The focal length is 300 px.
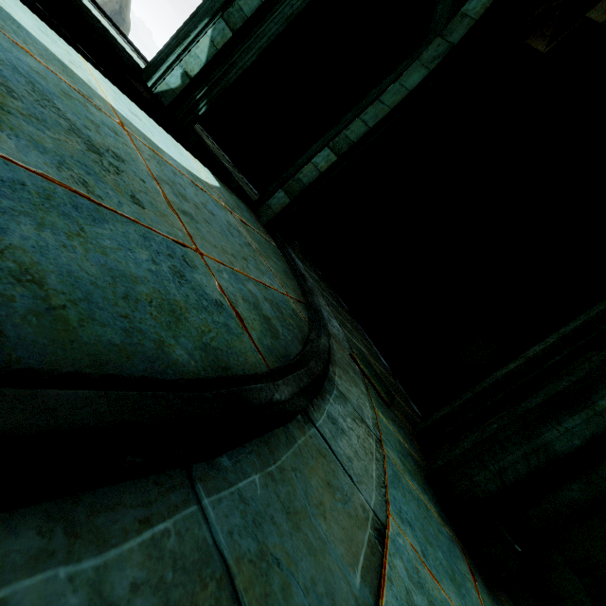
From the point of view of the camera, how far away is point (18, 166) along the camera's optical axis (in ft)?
3.93

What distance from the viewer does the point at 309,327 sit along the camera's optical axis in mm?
3346

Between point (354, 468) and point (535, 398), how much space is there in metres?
2.29

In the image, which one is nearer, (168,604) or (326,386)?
(168,604)

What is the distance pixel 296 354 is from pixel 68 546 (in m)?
1.87

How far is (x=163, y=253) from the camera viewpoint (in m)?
1.71

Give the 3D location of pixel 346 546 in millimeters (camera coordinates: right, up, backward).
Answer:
(165, -934, -1160)

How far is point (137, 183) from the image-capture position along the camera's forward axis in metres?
2.12

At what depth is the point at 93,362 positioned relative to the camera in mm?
882

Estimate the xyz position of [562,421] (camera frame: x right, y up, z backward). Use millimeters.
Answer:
(2119, -969, -2471)

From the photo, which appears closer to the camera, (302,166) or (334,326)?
(334,326)

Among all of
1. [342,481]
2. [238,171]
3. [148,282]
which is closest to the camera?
[148,282]

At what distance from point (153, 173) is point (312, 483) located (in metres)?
2.60

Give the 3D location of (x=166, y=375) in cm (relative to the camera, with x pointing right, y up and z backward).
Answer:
(-49, -26, -109)

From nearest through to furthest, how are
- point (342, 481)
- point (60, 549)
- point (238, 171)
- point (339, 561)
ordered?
point (60, 549) → point (339, 561) → point (342, 481) → point (238, 171)

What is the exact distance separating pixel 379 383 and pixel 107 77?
7148 millimetres

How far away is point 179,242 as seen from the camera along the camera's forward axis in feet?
6.58

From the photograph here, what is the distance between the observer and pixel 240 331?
72.6 inches

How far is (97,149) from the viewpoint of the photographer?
1.94 metres

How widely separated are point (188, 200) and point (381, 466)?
2785 millimetres

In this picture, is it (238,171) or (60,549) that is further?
(238,171)

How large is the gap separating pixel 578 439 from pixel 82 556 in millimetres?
3165

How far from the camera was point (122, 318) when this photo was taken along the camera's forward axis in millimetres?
1100
